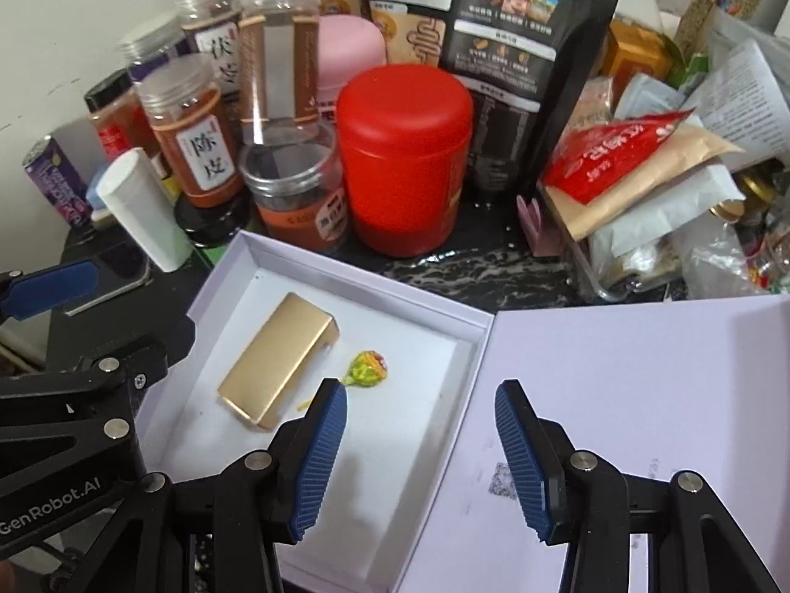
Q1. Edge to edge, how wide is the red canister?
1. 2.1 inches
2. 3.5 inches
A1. 2. 3.5 inches

